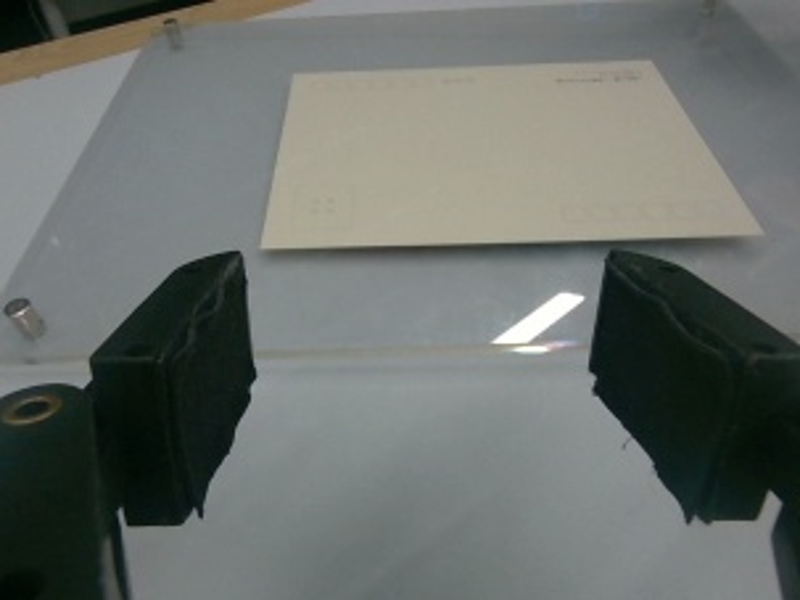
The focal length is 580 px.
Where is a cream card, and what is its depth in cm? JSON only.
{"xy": [545, 151], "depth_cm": 25.9}
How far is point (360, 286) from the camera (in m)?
0.201
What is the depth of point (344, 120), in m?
0.279
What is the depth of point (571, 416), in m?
0.165
